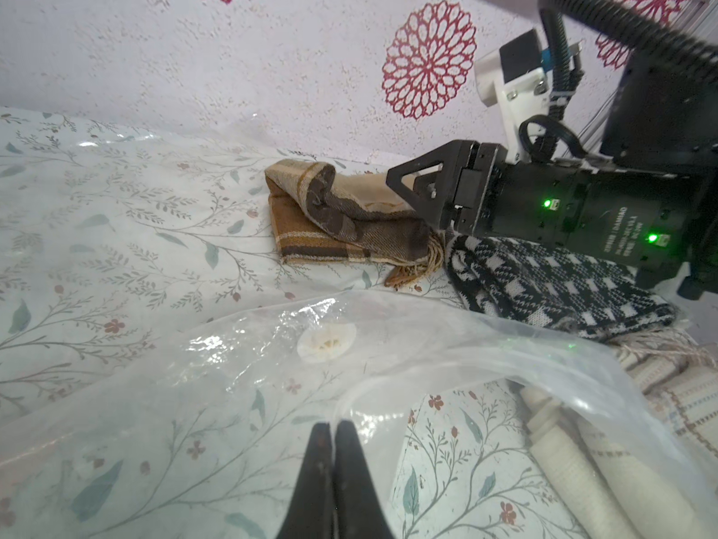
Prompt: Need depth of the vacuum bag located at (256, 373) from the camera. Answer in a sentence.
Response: The z-distance from the camera to the vacuum bag located at (256, 373) is 10.2 inches.

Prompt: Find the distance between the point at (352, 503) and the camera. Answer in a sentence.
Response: The picture puts the point at (352, 503) at a depth of 2.6 inches.

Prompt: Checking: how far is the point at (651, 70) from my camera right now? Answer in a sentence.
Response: Along the camera's viewing axis, the point at (651, 70) is 6.6 inches out.

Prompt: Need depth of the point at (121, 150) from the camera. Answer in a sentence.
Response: Looking through the camera, the point at (121, 150) is about 15.2 inches away.

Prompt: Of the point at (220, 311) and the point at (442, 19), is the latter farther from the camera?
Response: Yes.

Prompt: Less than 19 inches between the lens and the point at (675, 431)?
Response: Yes.

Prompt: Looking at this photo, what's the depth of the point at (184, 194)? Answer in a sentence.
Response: The point at (184, 194) sits 14.7 inches from the camera.

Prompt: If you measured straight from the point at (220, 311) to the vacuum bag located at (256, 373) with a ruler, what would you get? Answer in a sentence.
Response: The point at (220, 311) and the vacuum bag located at (256, 373) sit about 2.9 inches from each other.

